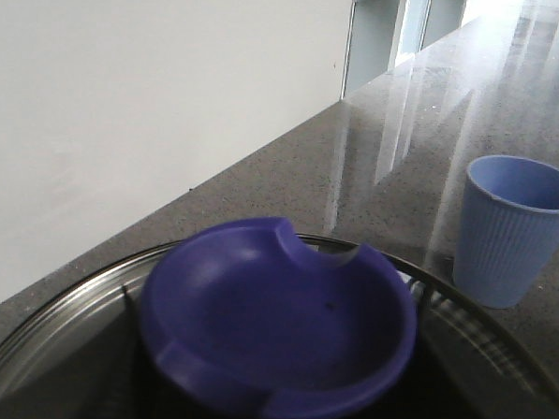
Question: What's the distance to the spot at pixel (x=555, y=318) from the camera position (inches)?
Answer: about 15.1 inches

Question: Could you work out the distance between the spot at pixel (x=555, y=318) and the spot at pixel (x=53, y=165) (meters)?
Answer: about 0.417 meters

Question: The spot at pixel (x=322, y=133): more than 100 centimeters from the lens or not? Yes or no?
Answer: no

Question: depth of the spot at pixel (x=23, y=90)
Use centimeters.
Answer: about 31.5 centimeters

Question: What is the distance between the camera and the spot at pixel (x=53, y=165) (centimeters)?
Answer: about 35.5 centimeters

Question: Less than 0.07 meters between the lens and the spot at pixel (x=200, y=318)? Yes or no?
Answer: no

